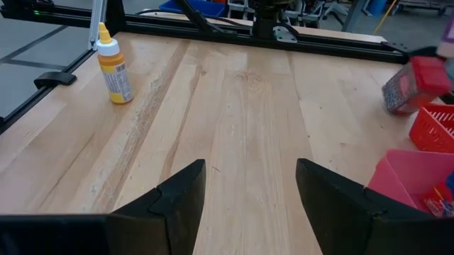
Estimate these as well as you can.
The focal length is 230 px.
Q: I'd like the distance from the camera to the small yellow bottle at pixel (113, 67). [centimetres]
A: ~32.3 cm.
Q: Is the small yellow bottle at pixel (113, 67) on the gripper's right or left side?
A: Left.
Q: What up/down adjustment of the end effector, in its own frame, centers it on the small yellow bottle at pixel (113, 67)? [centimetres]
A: 2.4 cm up.
